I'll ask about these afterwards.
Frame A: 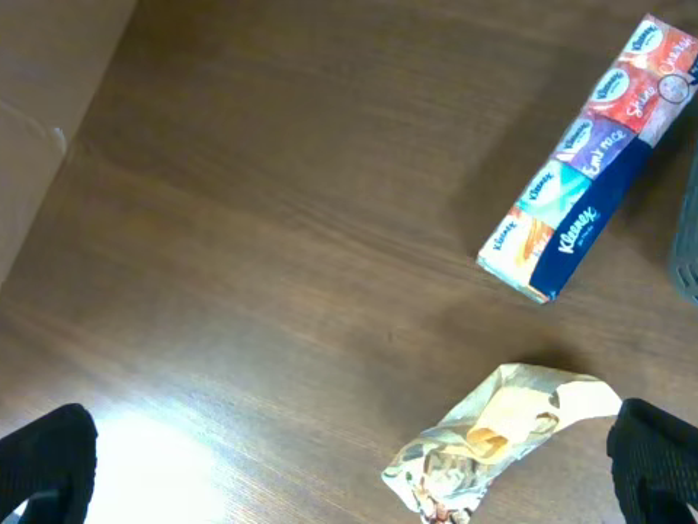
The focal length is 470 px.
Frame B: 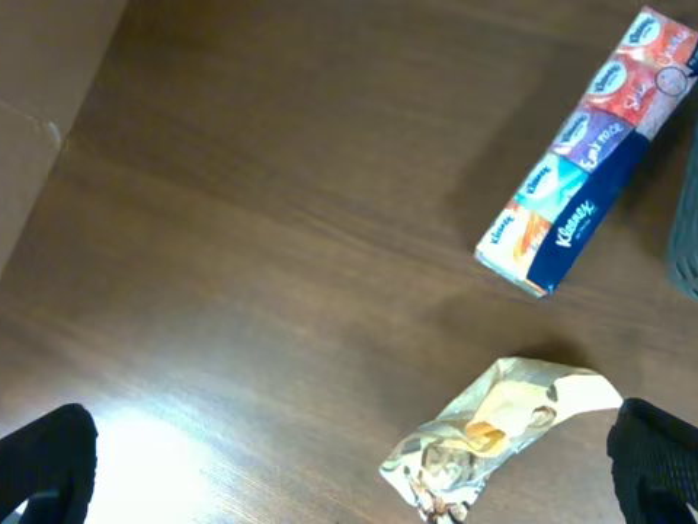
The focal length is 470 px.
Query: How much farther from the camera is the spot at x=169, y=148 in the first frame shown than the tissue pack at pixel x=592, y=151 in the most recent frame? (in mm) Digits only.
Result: 167
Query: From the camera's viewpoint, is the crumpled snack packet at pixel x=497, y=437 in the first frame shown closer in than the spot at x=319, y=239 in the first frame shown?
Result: Yep
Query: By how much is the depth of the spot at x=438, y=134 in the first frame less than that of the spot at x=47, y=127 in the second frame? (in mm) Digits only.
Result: 75
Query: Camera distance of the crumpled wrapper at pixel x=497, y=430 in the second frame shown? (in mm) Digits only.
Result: 365
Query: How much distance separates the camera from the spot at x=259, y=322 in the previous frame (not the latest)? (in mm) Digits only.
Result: 490
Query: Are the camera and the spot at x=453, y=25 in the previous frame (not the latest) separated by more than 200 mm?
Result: Yep
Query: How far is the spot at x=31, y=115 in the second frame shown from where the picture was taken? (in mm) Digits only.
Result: 543
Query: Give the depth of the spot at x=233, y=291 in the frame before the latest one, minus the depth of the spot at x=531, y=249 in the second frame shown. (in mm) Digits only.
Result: 118
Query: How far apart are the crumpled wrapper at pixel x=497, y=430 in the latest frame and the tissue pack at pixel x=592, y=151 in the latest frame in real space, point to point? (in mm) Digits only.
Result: 243
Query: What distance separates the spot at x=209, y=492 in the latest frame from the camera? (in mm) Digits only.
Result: 467
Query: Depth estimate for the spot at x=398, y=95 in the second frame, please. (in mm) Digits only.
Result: 499
